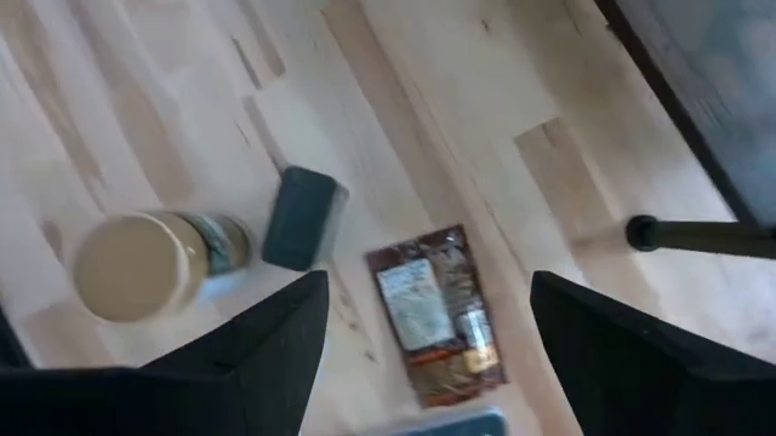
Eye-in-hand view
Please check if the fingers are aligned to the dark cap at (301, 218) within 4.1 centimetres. Nope
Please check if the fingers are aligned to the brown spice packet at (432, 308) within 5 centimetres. Nope
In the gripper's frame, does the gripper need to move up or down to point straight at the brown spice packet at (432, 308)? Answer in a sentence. To aim directly at the brown spice packet at (432, 308), the end effector must shift, in its own frame, down.
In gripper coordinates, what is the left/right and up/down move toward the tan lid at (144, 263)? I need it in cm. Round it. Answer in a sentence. To line the gripper up with the tan lid at (144, 263) in its own frame, it should move 13 centimetres to the left and 3 centimetres down.
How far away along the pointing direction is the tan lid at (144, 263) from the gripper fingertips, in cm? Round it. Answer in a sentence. The forward offset of the tan lid at (144, 263) from the gripper's fingertips along the tool axis is 8 centimetres.
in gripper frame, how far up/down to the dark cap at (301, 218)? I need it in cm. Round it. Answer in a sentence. In the end effector's frame, the vertical correction needed to align with the dark cap at (301, 218) is 2 centimetres down.
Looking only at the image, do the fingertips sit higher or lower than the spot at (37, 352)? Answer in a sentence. In the image, the fingertips appear higher than the spot at (37, 352).
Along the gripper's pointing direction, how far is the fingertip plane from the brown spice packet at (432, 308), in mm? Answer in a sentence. The fingertips would draw even with the brown spice packet at (432, 308) after a forward move of 169 millimetres.
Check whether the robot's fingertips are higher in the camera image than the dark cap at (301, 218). Nope.
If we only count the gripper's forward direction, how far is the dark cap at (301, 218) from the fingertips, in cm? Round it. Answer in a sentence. To be level with the dark cap at (301, 218), the gripper must still advance 11 centimetres.
